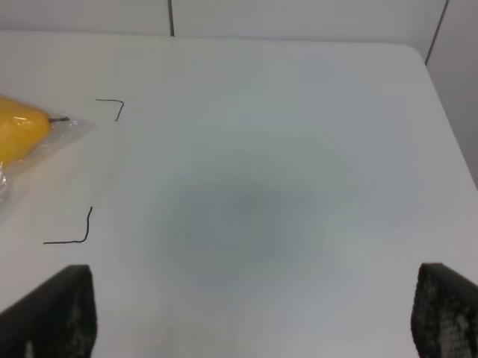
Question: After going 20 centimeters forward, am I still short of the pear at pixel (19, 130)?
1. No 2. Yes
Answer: 2

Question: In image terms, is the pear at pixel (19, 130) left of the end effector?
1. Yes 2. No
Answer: 1

